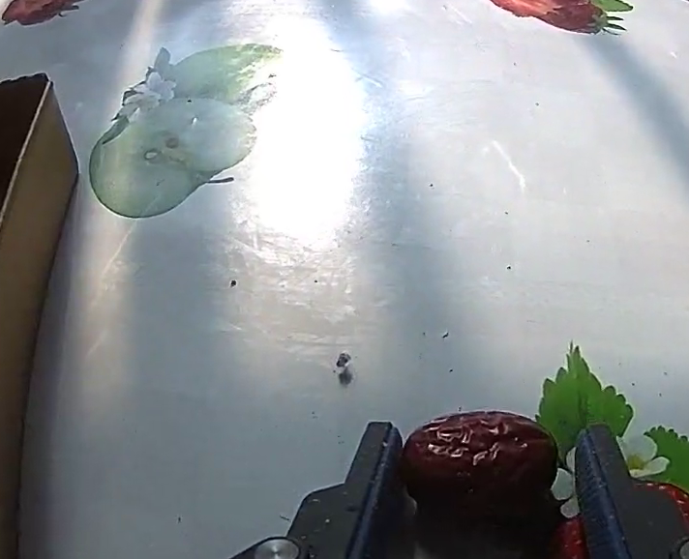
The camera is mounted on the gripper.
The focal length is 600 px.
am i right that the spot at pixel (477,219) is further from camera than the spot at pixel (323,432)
Yes
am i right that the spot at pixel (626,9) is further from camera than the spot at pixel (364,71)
Yes
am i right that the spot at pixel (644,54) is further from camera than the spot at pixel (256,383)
Yes
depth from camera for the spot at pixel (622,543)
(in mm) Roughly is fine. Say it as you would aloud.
Seventy-six millimetres
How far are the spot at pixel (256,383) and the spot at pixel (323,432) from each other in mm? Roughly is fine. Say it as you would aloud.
Twenty millimetres
